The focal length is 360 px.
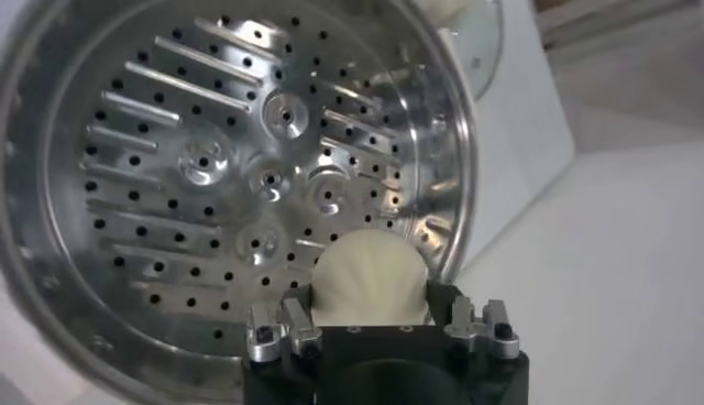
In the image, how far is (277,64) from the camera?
282mm

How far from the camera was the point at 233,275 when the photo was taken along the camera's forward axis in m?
0.281

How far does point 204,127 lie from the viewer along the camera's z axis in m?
0.260

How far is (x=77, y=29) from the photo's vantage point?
0.202 meters

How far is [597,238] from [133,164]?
58.4cm

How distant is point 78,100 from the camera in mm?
222

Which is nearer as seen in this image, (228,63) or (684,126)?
(228,63)

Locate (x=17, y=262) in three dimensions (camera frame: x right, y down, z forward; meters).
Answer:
(-0.169, 0.027, 0.179)

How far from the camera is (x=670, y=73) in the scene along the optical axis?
805 millimetres

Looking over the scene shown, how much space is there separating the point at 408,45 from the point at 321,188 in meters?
0.133

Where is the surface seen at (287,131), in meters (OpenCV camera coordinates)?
(-0.053, -0.062, 0.288)

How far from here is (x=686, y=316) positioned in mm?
385

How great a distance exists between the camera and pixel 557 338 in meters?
0.431

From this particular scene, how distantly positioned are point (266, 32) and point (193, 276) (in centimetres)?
19.2

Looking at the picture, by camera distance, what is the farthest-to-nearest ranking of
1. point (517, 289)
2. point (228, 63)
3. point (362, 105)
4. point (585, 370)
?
1. point (517, 289)
2. point (585, 370)
3. point (362, 105)
4. point (228, 63)

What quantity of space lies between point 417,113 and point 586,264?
35.9 cm

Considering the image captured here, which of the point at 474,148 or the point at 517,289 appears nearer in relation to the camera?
the point at 474,148
